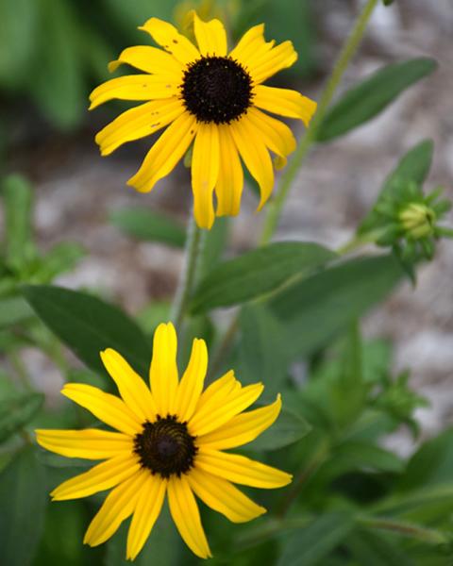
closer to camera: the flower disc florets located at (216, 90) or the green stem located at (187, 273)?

the flower disc florets

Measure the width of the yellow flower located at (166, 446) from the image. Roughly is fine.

51 millimeters

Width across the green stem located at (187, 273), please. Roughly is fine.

4 millimeters

